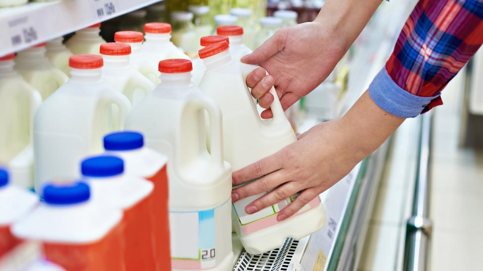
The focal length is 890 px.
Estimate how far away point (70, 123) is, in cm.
101.2
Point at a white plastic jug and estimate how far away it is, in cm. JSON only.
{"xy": [253, 148], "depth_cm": 117.1}
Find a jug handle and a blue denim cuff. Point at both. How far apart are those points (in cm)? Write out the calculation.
Jug handle: pixel (213, 127), depth ≈ 105.4 cm
Blue denim cuff: pixel (396, 97), depth ≈ 114.9 cm
Offset across the image ≈ 23.6 cm
Depth offset = 114.9 - 105.4 = 9.5 cm
Straight-line distance = √(offset across the image² + depth offset²) = √(23.6² + 9.5²) = 25.4 cm
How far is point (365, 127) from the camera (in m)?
1.179
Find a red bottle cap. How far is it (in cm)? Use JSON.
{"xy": [85, 61], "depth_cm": 102.4}
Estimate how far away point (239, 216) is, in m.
1.196
